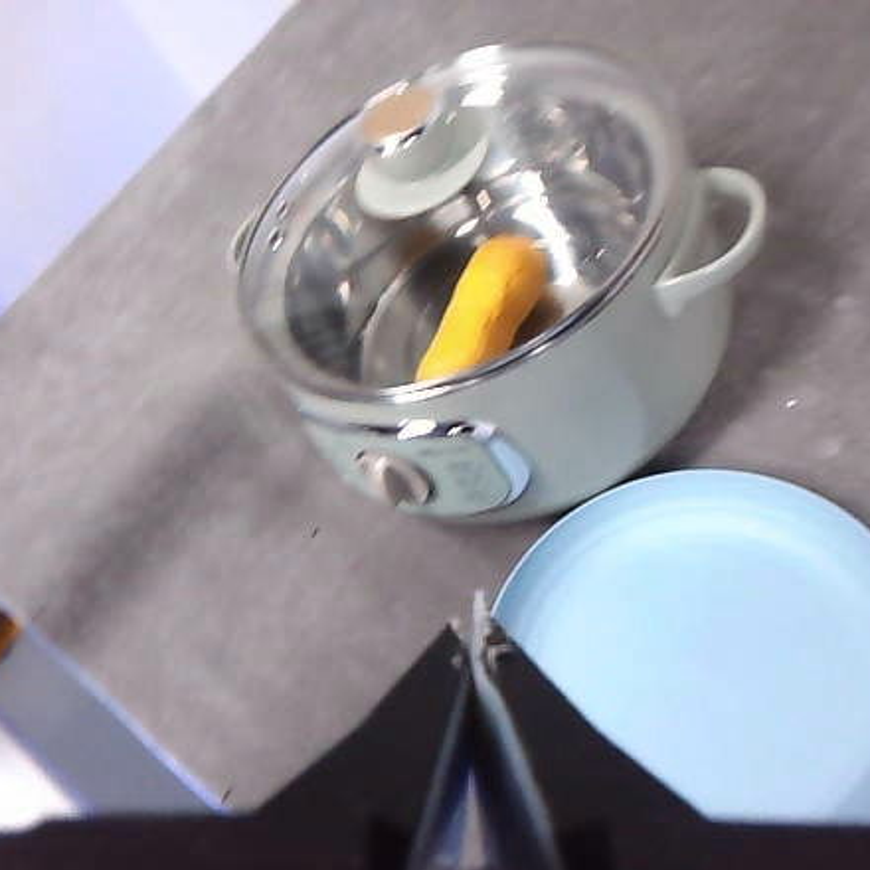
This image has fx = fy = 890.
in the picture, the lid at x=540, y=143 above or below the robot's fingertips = Above.
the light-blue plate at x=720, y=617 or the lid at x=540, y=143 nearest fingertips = The light-blue plate.
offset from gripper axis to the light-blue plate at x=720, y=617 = 11.7 cm right, 14.4 cm down.
